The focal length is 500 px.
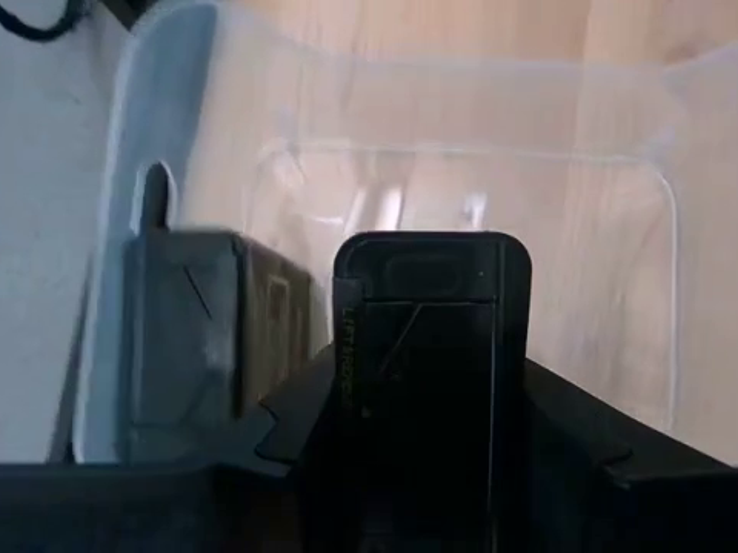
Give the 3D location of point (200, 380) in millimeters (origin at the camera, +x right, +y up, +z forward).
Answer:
(-38, -24, 113)

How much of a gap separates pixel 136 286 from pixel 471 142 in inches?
5.64

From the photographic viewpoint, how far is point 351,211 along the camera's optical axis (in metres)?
0.205

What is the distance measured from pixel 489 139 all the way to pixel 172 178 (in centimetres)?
13.2

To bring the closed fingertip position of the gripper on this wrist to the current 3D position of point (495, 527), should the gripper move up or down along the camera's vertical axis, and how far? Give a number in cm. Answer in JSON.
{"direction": "down", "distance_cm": 1.9}

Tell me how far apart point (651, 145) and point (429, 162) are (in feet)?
0.294

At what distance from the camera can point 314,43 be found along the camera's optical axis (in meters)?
0.214

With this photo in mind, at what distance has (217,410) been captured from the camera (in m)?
0.112

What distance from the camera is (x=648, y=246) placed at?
0.643 feet

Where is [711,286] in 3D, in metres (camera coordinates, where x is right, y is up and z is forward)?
(0.134, -0.004, 0.193)

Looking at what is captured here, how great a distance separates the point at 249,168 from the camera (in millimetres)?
210

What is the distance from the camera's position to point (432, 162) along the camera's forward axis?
0.205 m

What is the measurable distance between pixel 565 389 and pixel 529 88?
0.163 metres

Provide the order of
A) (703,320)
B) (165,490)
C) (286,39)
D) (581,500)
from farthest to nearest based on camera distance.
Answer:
(286,39)
(703,320)
(581,500)
(165,490)

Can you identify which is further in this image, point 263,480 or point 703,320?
point 703,320

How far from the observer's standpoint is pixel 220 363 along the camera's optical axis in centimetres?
11.3

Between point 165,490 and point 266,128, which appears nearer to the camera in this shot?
point 165,490

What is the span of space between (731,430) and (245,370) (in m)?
0.185

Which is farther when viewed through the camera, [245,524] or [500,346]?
[500,346]

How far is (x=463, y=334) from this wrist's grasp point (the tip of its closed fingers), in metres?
0.037

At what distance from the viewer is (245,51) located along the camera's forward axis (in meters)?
0.215

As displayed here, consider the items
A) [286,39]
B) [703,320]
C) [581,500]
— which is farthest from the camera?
[286,39]

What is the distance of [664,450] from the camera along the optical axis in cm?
6.0

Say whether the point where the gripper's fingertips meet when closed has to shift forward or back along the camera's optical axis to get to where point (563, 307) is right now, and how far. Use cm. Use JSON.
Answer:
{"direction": "forward", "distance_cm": 8.6}

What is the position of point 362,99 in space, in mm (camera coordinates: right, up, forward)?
(-3, 75, 210)

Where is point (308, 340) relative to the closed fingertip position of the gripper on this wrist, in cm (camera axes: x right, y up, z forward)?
(-3.4, -0.4, 8.0)

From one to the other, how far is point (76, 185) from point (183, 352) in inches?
6.11
